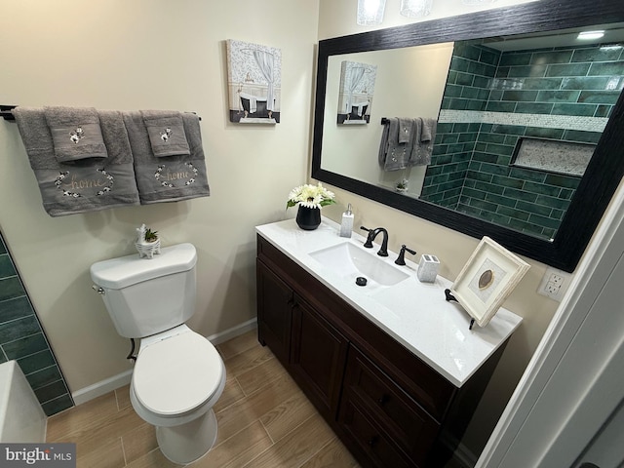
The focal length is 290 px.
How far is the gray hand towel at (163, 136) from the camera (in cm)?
127.0
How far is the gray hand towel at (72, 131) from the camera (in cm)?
108.0
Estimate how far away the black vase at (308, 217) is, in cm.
170.4
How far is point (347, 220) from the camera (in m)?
1.639
